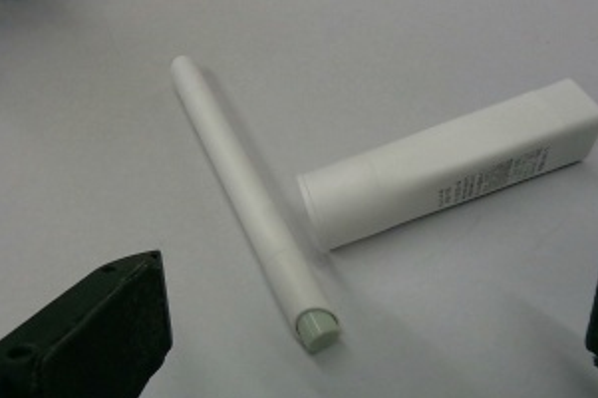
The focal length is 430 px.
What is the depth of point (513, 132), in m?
0.122
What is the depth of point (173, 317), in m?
0.134
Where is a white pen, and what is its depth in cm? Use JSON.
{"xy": [300, 299], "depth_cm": 11.8}
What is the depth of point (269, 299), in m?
0.132
